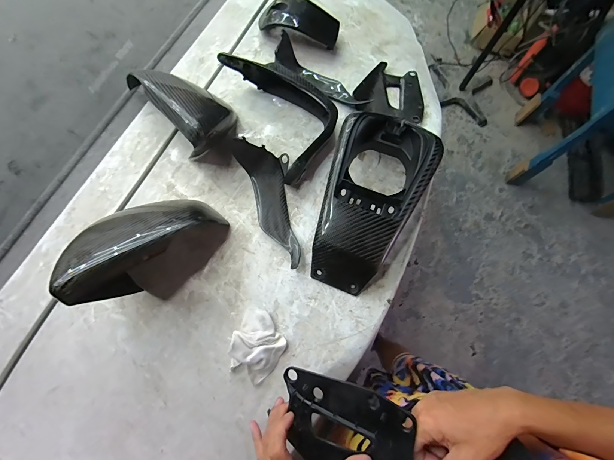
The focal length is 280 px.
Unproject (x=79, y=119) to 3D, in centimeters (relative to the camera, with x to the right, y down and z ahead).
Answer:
(-40.6, -19.8, 50.1)

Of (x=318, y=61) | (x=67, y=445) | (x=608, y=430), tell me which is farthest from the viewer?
(x=318, y=61)

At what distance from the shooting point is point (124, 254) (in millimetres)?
352

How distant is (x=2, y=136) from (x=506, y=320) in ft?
6.224

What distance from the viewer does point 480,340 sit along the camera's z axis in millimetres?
1336

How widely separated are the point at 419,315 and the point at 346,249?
117.6cm

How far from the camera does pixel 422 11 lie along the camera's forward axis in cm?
220.6

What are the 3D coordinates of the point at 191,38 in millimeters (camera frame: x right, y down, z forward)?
(-255, -425, 621)

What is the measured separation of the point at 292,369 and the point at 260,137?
1.366 ft

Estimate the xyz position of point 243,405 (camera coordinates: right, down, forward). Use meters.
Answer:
(-0.101, 0.281, 0.448)

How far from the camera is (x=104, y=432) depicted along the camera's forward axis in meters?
0.440

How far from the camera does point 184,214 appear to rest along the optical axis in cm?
42.1

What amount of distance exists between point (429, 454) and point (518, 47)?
8.452 feet

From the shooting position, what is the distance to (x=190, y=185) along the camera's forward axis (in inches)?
20.05

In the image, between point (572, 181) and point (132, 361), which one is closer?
point (132, 361)

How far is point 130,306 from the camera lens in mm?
457

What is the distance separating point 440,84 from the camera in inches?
79.19

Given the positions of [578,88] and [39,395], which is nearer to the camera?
[39,395]

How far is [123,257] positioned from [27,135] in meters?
0.319

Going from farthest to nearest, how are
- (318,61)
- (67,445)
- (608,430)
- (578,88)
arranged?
(578,88) → (318,61) → (67,445) → (608,430)

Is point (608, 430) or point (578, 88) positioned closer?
point (608, 430)

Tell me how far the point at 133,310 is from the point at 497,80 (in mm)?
2545

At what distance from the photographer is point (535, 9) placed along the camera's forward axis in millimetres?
1889
